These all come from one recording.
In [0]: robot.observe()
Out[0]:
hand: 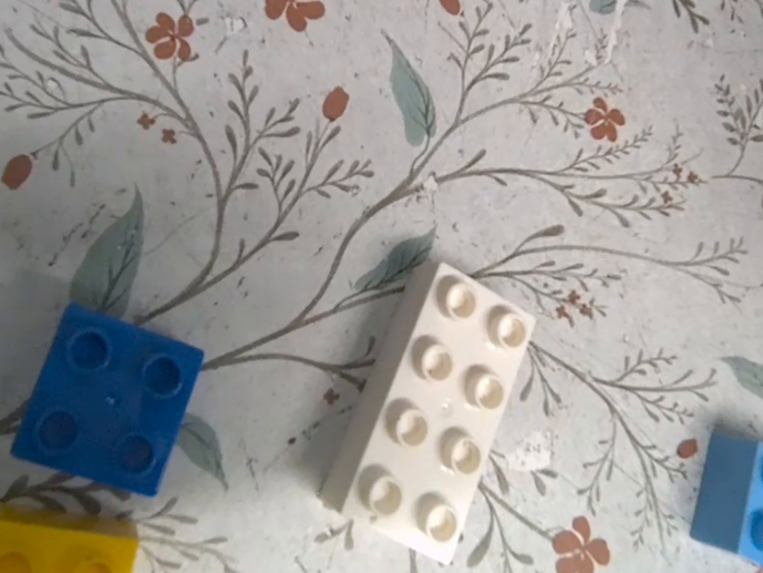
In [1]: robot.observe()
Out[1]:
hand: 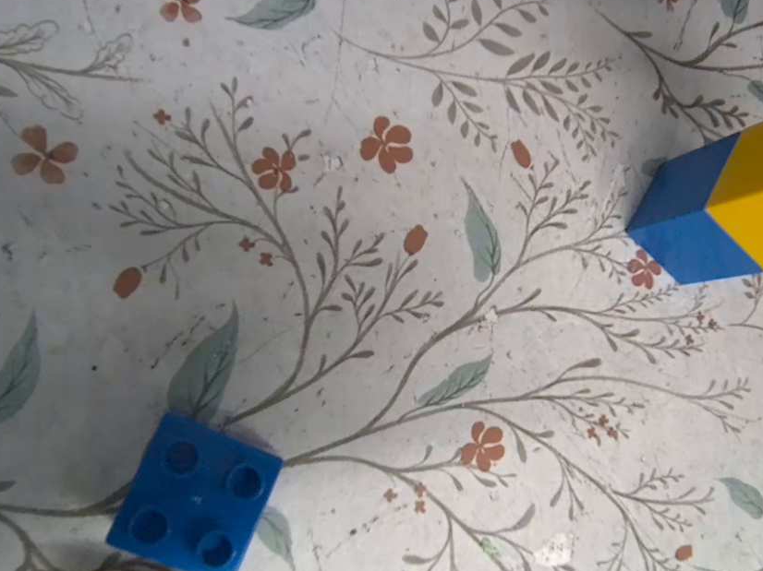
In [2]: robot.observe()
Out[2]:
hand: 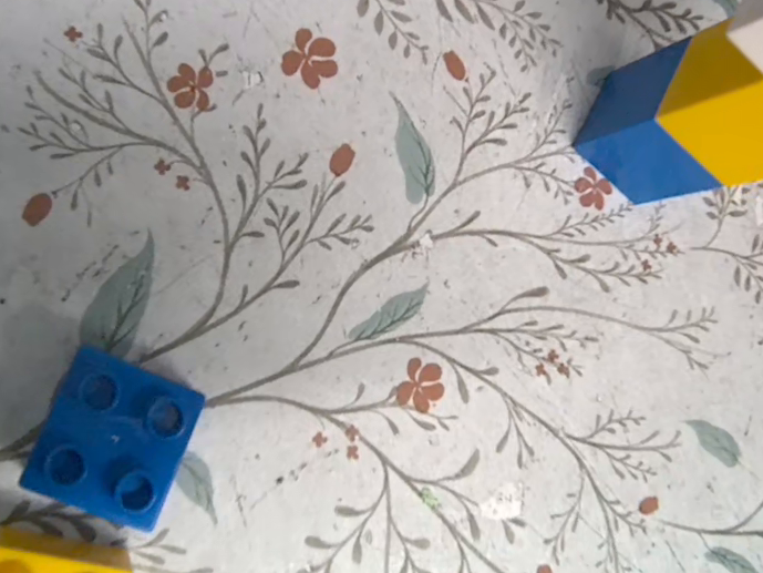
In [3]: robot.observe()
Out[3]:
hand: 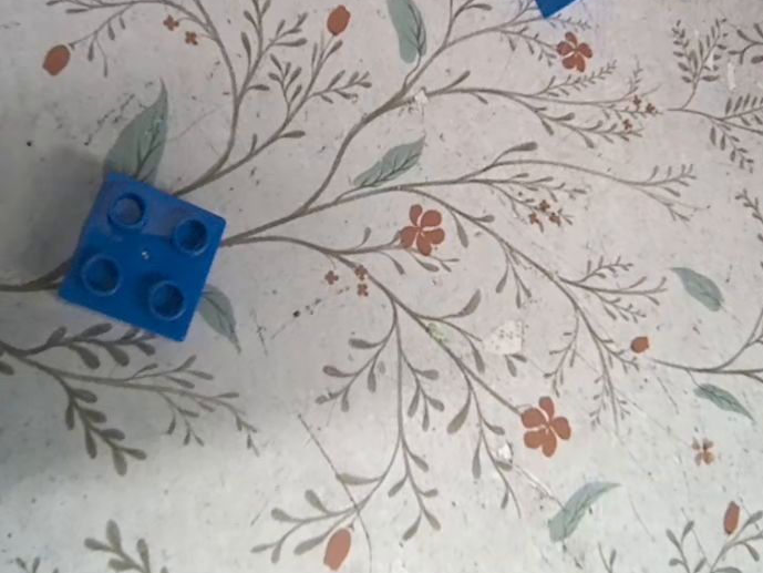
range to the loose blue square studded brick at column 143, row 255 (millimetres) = 182
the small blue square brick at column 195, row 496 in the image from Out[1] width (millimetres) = 31
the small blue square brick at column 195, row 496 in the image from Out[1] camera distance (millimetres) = 153
